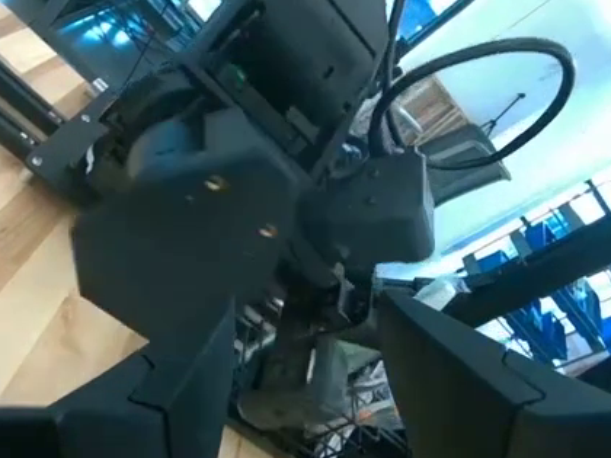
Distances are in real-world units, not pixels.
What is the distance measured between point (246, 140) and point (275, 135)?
0.050 meters

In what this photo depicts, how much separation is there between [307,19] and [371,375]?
37.4 centimetres

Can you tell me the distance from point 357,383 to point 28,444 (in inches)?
18.77

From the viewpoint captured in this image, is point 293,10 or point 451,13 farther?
point 451,13

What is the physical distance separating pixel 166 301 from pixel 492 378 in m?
0.115

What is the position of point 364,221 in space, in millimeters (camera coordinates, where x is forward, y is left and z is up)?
(224, -27, 3)

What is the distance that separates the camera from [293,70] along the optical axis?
201 millimetres

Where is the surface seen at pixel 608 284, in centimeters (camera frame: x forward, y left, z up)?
(499.8, -306.6, -56.2)

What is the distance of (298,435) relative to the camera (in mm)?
504

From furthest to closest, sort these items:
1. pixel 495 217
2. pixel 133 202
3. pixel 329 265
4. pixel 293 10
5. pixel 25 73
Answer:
pixel 495 217
pixel 25 73
pixel 329 265
pixel 293 10
pixel 133 202

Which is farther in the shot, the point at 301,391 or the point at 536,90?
the point at 536,90

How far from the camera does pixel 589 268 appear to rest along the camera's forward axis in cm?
46.7

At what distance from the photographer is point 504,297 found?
497 millimetres

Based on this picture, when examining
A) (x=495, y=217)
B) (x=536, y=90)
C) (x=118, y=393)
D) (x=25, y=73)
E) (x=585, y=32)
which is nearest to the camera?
(x=118, y=393)

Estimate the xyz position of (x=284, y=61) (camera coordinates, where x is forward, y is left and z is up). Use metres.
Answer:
(0.199, 0.009, 0.071)

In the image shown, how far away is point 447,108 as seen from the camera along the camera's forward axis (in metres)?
4.247

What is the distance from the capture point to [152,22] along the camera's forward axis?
2.356m

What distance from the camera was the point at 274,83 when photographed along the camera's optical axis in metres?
0.203

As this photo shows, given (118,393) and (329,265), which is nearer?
(118,393)

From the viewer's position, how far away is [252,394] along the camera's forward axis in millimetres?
228

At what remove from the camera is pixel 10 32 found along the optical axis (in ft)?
1.678

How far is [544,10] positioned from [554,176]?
51.31 inches

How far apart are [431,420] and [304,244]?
16.0 cm
